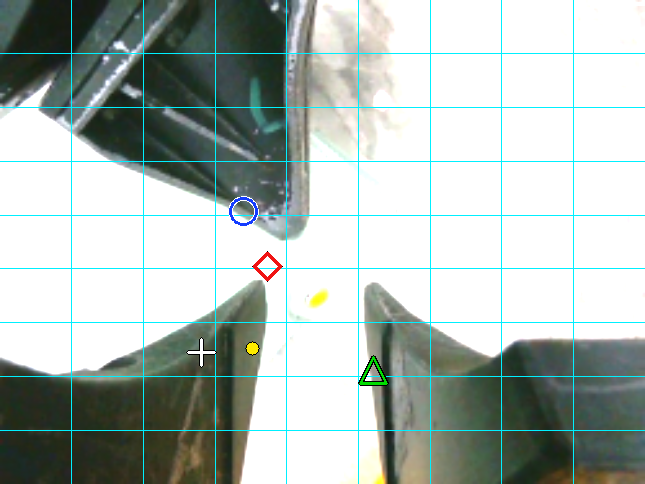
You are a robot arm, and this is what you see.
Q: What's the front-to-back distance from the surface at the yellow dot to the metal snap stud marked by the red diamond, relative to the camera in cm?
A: 2.9 centimetres.
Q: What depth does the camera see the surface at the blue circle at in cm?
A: 14.0 centimetres.
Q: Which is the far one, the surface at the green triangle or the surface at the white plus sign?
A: The surface at the green triangle.
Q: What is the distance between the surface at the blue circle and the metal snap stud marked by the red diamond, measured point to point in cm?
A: 3.2 centimetres.
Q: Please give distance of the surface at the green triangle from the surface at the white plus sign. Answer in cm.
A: 7.0 centimetres.
